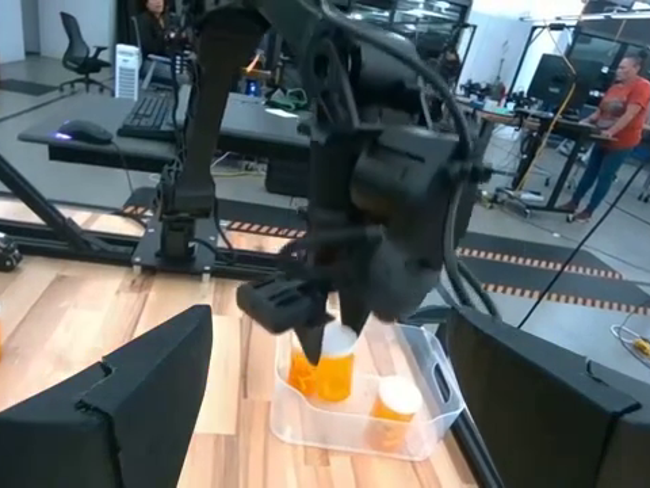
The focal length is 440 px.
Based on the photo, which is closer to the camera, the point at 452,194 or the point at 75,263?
the point at 452,194

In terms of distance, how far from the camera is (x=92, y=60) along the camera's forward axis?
16.166 feet

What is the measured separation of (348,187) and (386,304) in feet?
0.299

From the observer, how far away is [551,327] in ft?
8.335

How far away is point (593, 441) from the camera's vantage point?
0.065 m

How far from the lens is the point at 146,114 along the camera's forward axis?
1.186 metres

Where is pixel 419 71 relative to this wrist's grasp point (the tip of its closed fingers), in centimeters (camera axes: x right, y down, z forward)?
(6.0, -13.6, 19.1)

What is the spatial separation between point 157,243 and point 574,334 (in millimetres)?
2520

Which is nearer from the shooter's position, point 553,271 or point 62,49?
point 553,271

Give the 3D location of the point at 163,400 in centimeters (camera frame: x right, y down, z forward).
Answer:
(-2.8, 2.7, 7.3)

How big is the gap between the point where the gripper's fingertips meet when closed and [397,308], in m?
0.232

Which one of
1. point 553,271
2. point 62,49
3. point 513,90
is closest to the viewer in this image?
point 553,271

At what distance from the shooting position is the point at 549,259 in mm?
3467

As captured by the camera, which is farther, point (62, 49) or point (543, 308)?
point (62, 49)

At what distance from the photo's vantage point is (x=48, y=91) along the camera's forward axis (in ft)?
16.522

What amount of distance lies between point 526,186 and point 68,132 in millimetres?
4529

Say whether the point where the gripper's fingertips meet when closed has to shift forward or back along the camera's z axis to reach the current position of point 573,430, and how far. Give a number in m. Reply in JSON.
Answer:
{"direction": "back", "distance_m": 0.040}

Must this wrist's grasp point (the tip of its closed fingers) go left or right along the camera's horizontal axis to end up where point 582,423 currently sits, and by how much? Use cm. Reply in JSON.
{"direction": "right", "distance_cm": 3.5}

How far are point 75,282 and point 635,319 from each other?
10.695ft

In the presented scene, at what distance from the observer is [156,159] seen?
100.1 cm

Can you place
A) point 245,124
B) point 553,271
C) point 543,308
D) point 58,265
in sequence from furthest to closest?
point 553,271 > point 543,308 > point 245,124 > point 58,265

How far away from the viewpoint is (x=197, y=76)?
508mm

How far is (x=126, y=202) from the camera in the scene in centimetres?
274.8

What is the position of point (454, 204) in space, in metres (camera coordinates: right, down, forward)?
(0.079, -0.025, 0.276)

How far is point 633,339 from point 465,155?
2.928 metres

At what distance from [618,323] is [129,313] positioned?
3.012 meters

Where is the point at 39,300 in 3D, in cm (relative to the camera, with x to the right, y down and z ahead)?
(-38.2, 7.5, 55.8)
